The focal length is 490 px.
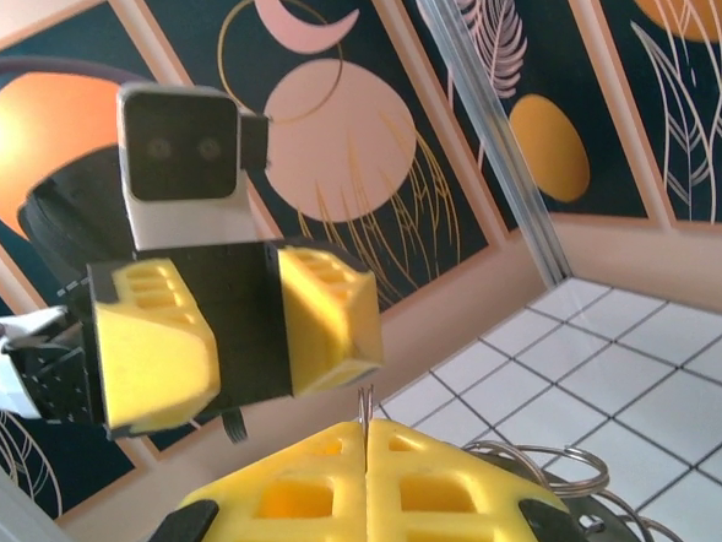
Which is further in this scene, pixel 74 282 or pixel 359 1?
pixel 359 1

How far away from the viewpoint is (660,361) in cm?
57.0

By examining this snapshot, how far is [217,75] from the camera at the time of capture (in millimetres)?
711

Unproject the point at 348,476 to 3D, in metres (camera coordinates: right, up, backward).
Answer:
(-0.002, -0.029, -0.069)

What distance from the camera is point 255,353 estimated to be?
0.656ft

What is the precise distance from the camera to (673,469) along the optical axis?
444mm

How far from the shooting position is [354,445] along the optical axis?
0.260 feet

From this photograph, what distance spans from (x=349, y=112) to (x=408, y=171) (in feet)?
0.447

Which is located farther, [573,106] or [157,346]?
[573,106]

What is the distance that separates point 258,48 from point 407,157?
11.30 inches

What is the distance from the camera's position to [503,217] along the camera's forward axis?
0.866 metres

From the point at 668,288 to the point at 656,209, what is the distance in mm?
121

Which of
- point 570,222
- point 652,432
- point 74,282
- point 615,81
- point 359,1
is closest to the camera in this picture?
point 74,282

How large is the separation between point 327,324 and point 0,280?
0.723 m

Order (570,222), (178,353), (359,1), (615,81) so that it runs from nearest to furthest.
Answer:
1. (178,353)
2. (615,81)
3. (359,1)
4. (570,222)

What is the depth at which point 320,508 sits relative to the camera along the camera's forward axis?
0.072 metres

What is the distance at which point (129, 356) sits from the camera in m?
0.123

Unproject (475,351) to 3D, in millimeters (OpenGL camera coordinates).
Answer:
(186, -131, -793)

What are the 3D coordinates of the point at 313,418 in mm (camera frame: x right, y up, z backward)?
(-81, -250, -821)

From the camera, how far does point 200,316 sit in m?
0.127

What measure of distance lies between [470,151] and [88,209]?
70.1 cm

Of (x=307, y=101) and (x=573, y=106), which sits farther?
(x=307, y=101)

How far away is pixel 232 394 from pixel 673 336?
1.940 ft
